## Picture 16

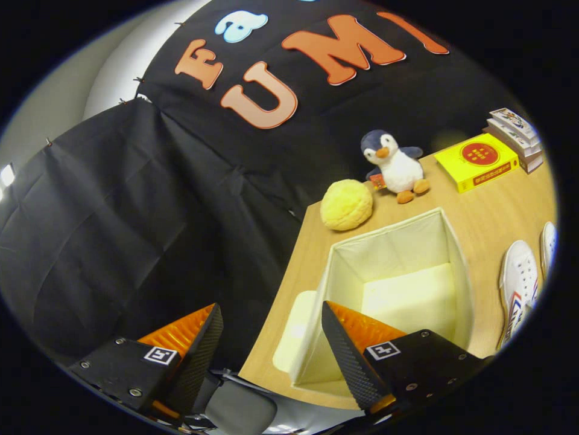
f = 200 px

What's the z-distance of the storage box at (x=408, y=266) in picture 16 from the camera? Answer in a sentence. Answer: I'd say 12.4 inches.
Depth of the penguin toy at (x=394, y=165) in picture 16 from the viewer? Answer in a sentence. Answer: That's 18.2 inches.
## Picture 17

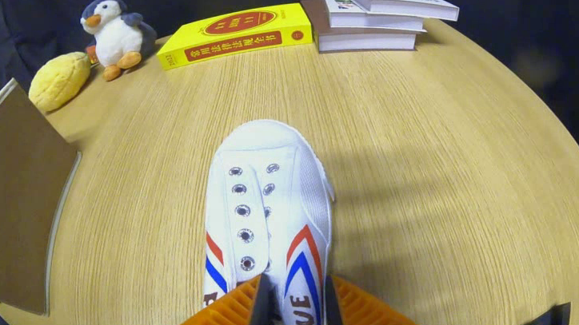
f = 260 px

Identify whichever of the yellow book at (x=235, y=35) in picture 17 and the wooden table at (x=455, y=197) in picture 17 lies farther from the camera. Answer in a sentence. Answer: My answer is the yellow book.
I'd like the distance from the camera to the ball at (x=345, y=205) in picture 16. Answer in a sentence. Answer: The ball at (x=345, y=205) in picture 16 sits about 20.8 inches away.
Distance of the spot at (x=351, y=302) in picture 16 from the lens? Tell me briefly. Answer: Roughly 12.2 inches.
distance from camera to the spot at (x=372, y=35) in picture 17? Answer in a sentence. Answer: The depth is 13.1 inches.
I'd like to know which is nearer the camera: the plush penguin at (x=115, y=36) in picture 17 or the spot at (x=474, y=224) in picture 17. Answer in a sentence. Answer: The spot at (x=474, y=224) in picture 17 is in front.
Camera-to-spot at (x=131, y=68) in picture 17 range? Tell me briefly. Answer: Depth: 17.7 inches.
